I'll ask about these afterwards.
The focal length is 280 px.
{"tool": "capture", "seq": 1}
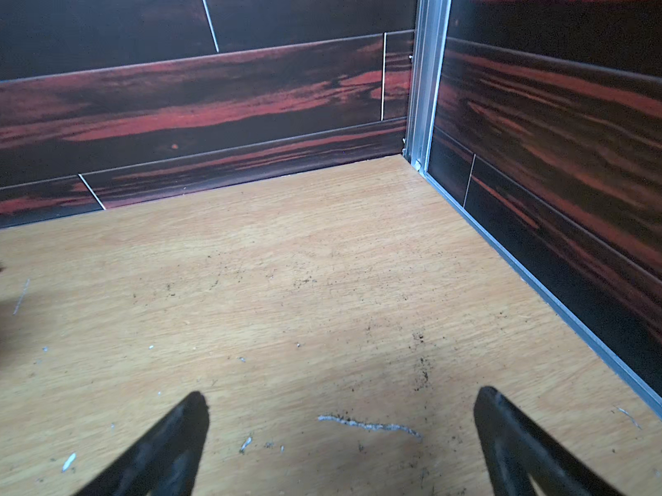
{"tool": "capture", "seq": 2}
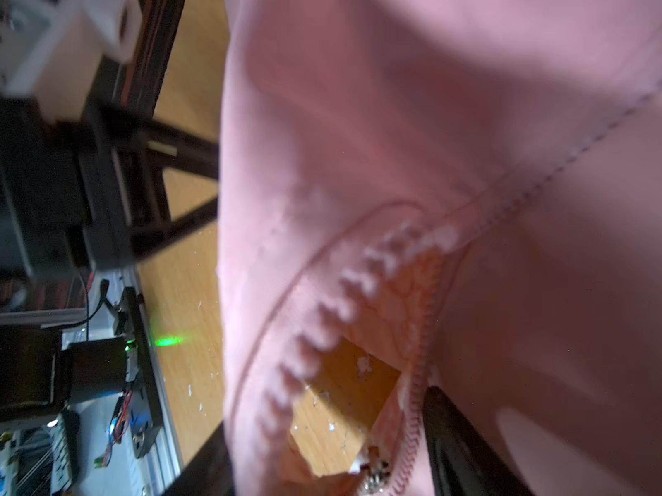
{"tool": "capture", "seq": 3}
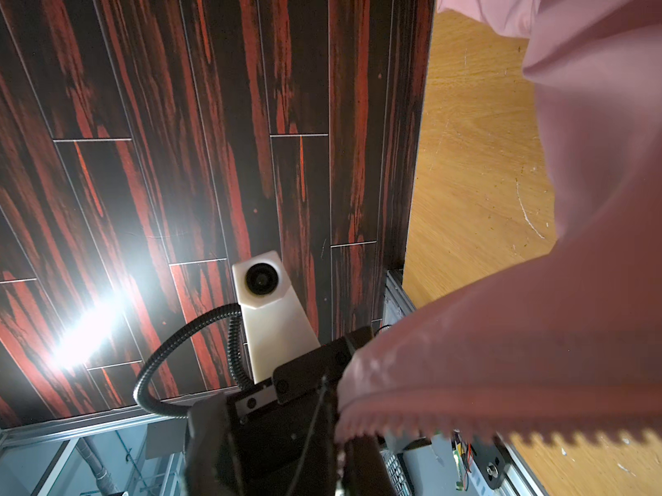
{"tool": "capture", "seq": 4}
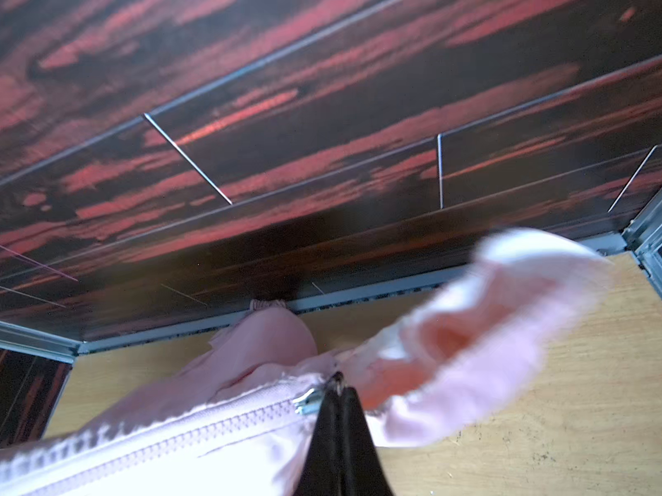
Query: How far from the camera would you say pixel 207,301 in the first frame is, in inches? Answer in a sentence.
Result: Pixel 207,301 in the first frame sits 10.3in from the camera.
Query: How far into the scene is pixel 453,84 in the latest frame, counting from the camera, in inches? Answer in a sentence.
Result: The camera is separated from pixel 453,84 in the latest frame by 8.6in.
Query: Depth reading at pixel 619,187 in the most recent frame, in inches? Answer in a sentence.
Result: Pixel 619,187 in the most recent frame has a depth from the camera of 13.1in.
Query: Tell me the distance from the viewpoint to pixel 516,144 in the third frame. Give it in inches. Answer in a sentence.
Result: From where the picture was taken, pixel 516,144 in the third frame is about 11.7in away.
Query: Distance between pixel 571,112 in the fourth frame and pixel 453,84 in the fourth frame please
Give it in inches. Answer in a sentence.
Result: The Euclidean distance from pixel 571,112 in the fourth frame to pixel 453,84 in the fourth frame measures 4.9in.
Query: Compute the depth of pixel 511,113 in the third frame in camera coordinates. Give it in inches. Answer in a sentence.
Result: Pixel 511,113 in the third frame sits 11.8in from the camera.
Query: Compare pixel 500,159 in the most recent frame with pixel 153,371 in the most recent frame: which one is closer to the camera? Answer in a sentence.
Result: Comparing how far pixel 500,159 in the most recent frame and pixel 153,371 in the most recent frame are from the camera, the nearer is pixel 500,159 in the most recent frame.
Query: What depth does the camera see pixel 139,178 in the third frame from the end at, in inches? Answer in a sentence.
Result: In camera coordinates, pixel 139,178 in the third frame from the end has a depth of 4.6in.
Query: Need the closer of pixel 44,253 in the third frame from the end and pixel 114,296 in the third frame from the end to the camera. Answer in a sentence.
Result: Measured from the camera, the closer of pixel 44,253 in the third frame from the end and pixel 114,296 in the third frame from the end is pixel 44,253 in the third frame from the end.
